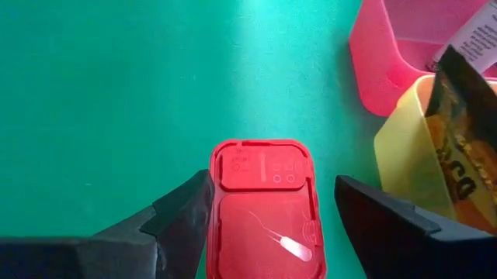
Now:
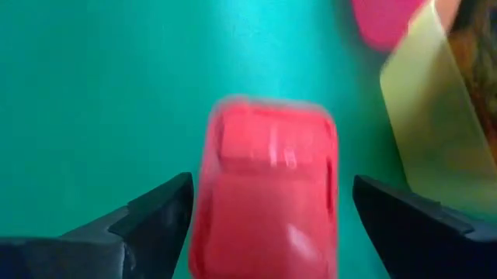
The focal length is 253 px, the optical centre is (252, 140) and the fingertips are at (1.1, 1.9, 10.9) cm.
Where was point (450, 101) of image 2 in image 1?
[426, 167]
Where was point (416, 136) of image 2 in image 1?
[400, 192]
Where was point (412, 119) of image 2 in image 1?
[398, 179]
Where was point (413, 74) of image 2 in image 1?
[399, 143]
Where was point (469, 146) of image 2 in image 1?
[439, 205]
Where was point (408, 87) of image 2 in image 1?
[395, 152]
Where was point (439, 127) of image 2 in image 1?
[418, 189]
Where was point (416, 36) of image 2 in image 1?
[401, 112]
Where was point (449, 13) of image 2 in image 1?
[427, 99]
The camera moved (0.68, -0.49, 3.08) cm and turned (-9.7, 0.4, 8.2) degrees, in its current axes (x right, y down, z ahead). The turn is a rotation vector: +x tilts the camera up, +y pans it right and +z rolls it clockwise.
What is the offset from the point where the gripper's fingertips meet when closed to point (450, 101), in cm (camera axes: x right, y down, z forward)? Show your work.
Same point in image 1: (426, 167)
Lens distortion: small
Corrected for the turn = (426, 167) rotated by (9.7, -0.4, -8.2) degrees = (423, 99)
Shift in x = 423 - 450 = -27 px
Pixels from centre = 423 - 252 = 171 px
Depth = (focal length * move right - pixels from centre * move ahead) / shift = (253 * 0.68 - 171 * 3.08) / (-27) = (172.04 - 526.68) / (-27) = -354.64 / (-27) = 13.1 cm
Right of the camera = (x - centre x) * depth / focal length = (450 - 252) * 13.1 / 253 = 10.3 cm
Down from the camera = (y - centre y) * depth / focal length = (101 - 140) * 13.1 / 253 = -2.0 cm
Offset = (right, down, depth) - fingertips = (10.3, -2.0, 13.1) - (1.1, 1.9, 10.9) = (9.2, -3.9, 2.2) cm
Would closing now pinch that exact spot? no
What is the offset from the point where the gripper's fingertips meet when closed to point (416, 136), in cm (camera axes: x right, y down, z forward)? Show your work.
Same point in image 1: (400, 192)
Lens distortion: small
Corrected for the turn = (400, 192) rotated by (9.7, -0.4, -8.2) degrees = (398, 127)
Shift in x = 398 - 416 = -18 px
Pixels from centre = 398 - 252 = 146 px
Depth = (focal length * move right - pixels from centre * move ahead) / shift = (253 * 0.68 - 146 * 3.08) / (-18) = (172.04 - 449.68) / (-18) = -277.64 / (-18) = 15.4 cm
Right of the camera = (x - centre x) * depth / focal length = (416 - 252) * 15.4 / 253 = 10.0 cm
Down from the camera = (y - centre y) * depth / focal length = (136 - 140) * 15.4 / 253 = -0.2 cm
Offset = (right, down, depth) - fingertips = (10.0, -0.2, 15.4) - (1.1, 1.9, 10.9) = (8.9, -2.1, 4.5) cm
Would closing now pinch that exact spot? no
